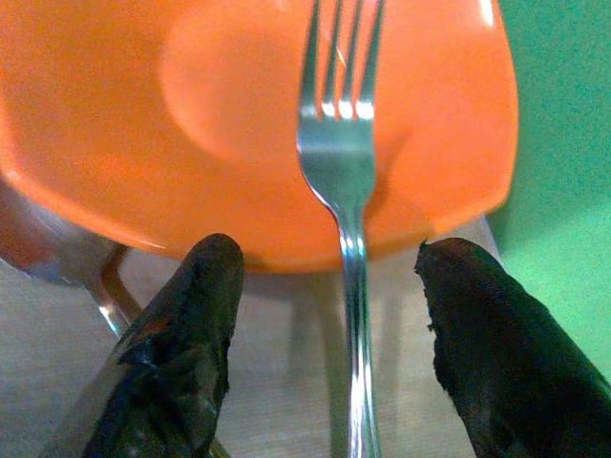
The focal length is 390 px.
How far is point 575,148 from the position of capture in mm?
155

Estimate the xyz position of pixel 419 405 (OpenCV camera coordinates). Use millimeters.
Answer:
(43, 68, 147)

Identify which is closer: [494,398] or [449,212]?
[494,398]

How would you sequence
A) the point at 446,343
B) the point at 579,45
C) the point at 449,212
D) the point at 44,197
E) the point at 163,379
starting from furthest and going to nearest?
1. the point at 579,45
2. the point at 449,212
3. the point at 44,197
4. the point at 446,343
5. the point at 163,379

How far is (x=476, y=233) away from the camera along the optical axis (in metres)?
0.19

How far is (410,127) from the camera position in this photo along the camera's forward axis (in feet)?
0.53

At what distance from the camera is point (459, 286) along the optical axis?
8.2 centimetres

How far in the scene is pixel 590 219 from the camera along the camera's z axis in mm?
152

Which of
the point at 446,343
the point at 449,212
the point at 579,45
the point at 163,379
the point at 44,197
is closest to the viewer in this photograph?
the point at 163,379

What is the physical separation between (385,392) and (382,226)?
0.07 meters

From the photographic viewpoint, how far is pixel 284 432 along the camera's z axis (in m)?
0.13

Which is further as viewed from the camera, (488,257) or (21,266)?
(21,266)

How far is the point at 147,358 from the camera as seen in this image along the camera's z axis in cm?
6.2

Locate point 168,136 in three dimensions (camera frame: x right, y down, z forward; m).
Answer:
(-0.053, -0.034, 0.152)

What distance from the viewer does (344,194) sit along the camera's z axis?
0.12m

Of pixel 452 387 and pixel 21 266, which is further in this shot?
pixel 21 266

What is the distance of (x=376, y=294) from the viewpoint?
161 millimetres

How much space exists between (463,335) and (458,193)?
0.228 ft

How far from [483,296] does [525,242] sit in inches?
4.84

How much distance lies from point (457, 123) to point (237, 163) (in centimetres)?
9.0

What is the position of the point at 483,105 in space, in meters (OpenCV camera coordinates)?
(0.072, -0.048, 0.156)

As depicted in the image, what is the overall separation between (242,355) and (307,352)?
24 mm

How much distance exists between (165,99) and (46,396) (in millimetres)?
114
